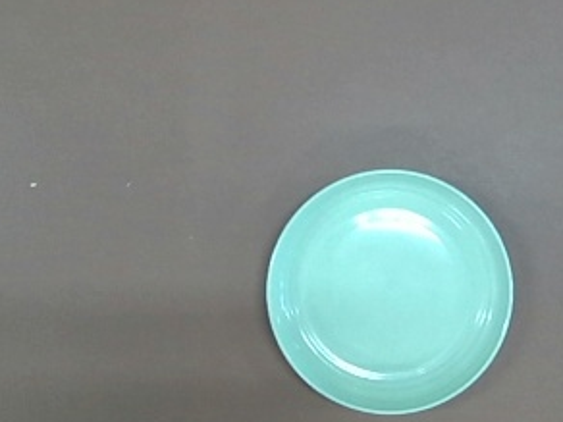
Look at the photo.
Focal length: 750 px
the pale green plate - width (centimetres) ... 19.8
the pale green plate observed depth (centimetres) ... 61.7
